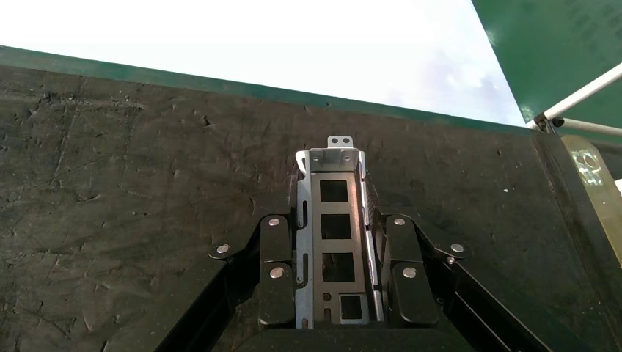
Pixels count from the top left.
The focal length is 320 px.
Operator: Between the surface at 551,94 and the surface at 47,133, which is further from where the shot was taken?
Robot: I think the surface at 551,94.
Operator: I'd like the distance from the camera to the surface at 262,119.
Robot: Somewhere near 18.2 cm.
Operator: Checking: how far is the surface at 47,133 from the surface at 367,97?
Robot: It comes to 31.9 cm.
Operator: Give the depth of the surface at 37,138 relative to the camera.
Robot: About 13.8 cm from the camera.
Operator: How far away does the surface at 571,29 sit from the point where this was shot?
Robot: Maybe 129.4 cm.
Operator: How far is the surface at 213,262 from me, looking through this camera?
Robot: The depth is 10.0 cm.
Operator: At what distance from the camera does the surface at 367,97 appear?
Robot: 38.7 cm from the camera.
